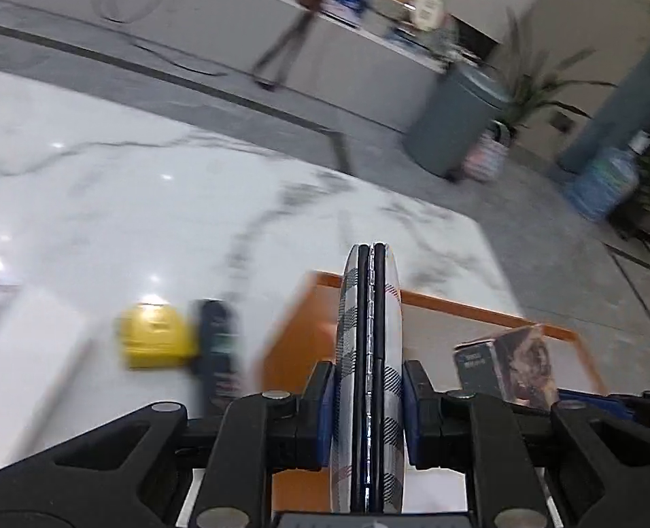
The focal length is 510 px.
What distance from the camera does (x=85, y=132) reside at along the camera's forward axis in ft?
1.643

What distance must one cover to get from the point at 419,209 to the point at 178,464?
0.670 metres

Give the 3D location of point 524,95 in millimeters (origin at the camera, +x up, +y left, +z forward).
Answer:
(730, -851, 1982)

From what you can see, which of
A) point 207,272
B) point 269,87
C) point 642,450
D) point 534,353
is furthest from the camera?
point 269,87

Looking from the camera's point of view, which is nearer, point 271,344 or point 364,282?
point 364,282

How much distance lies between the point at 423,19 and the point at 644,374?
5.350 ft

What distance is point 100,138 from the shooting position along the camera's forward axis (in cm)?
51.0

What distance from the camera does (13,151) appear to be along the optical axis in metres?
0.432

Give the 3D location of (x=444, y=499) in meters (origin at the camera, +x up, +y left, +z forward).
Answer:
(-0.203, -0.099, 0.394)

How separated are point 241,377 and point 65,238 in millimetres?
195

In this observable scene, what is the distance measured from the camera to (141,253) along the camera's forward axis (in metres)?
0.434

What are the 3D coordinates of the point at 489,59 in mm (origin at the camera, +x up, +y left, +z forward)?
(915, -719, 2046)

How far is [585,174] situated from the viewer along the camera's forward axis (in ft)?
8.012

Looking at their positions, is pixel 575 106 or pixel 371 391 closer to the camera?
pixel 371 391

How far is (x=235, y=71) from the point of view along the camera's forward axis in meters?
1.691

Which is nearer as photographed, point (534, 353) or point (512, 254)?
point (534, 353)

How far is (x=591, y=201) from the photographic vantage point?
2.423m

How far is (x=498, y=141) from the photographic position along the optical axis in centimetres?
196.6

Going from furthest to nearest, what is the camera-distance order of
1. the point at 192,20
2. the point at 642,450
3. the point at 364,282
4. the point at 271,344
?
1. the point at 192,20
2. the point at 271,344
3. the point at 364,282
4. the point at 642,450

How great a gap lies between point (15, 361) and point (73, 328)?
51mm

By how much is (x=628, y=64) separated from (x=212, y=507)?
2730mm

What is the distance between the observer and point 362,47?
1.700 meters

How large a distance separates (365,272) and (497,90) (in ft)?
5.788
